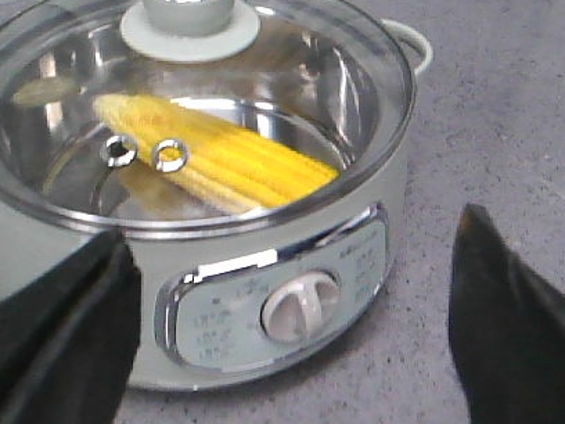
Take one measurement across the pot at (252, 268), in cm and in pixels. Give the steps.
Actual size ≈ 25.4 cm
Opposite edges: (2, 26), (383, 280)
Size in pixels = √((383 − 2)² + (280 − 26)²) = 458 px
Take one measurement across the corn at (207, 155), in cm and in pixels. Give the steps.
Actual size ≈ 4.6 cm
Opposite edges: (191, 193), (223, 120)
Size in pixels = √((223 − 191)² + (193 − 120)²) = 80 px
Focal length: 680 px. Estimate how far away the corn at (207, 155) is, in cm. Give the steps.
Depth = focal length × actual size ÷ size in pixels = 680 × 4.6 ÷ 80 = 39.1 cm
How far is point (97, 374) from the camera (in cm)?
9.3
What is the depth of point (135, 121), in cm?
40.7
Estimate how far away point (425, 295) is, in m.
0.424
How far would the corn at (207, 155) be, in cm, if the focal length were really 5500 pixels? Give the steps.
Depth = focal length × actual size ÷ size in pixels = 5500 × 4.6 ÷ 80 = 316.2 cm
